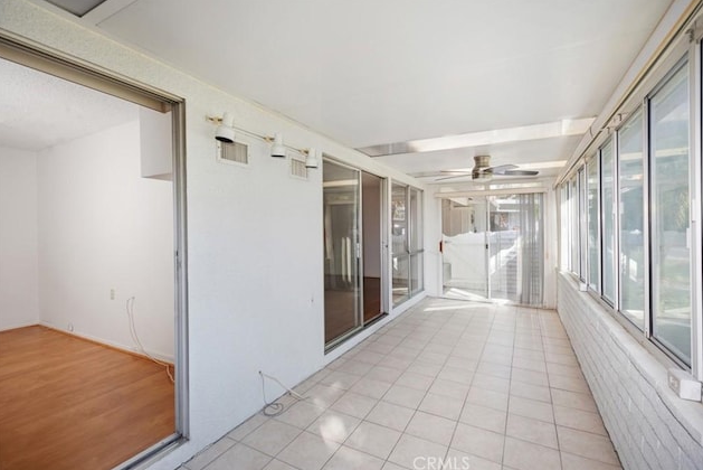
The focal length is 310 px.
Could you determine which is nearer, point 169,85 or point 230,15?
point 230,15

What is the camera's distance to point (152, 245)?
3.35m

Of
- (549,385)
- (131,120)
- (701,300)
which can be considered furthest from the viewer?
(131,120)

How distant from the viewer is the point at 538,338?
400cm

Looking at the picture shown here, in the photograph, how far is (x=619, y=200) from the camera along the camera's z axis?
7.32ft

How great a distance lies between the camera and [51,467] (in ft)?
6.05

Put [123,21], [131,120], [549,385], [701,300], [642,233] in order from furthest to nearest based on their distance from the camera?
1. [131,120]
2. [549,385]
3. [642,233]
4. [123,21]
5. [701,300]

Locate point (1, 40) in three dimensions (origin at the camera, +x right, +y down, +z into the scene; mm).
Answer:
(-1456, -808, 1277)

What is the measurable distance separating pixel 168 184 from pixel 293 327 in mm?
2004

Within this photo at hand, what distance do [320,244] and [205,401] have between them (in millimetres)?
1682

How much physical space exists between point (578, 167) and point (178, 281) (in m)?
4.17

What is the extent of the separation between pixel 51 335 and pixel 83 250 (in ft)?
4.11

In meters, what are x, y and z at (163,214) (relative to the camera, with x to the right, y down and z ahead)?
(-2.00, -0.22, 3.27)

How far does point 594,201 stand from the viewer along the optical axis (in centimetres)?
305

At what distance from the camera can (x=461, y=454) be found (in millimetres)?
1925

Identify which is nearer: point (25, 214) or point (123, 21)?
point (123, 21)

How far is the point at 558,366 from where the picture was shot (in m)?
3.18

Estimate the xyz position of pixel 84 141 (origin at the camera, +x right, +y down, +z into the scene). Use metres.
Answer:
(-3.42, -1.20, 3.93)

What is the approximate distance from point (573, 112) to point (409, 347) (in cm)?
291

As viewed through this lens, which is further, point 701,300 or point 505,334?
point 505,334

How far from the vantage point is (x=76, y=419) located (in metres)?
2.32

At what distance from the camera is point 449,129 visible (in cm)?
298

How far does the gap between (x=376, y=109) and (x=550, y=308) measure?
503 cm
